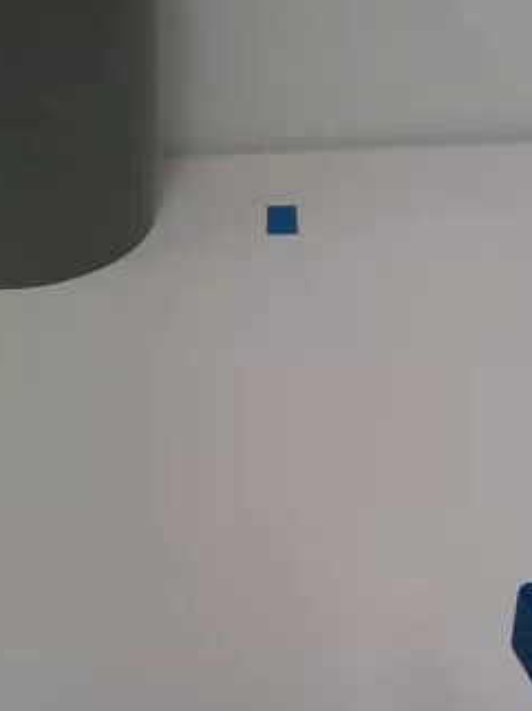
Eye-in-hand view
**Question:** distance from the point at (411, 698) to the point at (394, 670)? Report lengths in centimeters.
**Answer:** 1.1 centimeters

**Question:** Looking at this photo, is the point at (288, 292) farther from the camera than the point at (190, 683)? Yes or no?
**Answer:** yes

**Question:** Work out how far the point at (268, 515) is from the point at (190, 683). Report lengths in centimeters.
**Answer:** 8.0 centimeters

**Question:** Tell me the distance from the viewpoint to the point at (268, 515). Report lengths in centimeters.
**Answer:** 34.5 centimeters

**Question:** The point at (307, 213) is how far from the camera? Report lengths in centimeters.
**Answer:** 55.5 centimeters

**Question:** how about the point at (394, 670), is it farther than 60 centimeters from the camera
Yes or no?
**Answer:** no

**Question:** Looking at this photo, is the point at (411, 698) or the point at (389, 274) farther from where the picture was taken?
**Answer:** the point at (389, 274)

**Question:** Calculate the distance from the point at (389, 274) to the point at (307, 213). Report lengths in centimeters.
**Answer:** 8.7 centimeters

